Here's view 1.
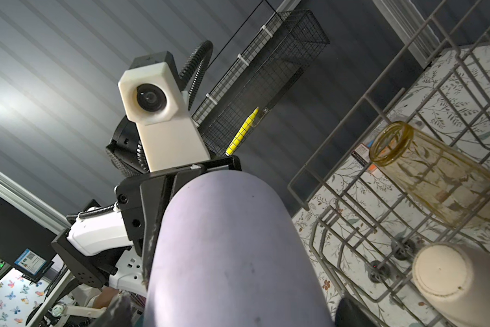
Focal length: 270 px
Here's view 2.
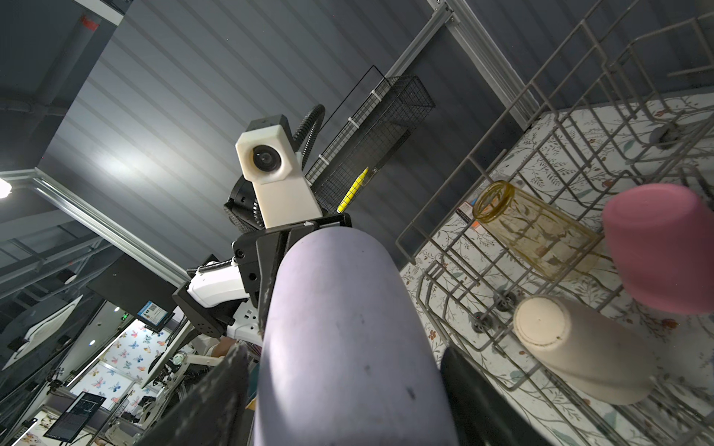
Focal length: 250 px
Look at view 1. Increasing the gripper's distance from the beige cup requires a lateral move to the left.
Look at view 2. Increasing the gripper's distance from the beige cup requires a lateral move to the left.
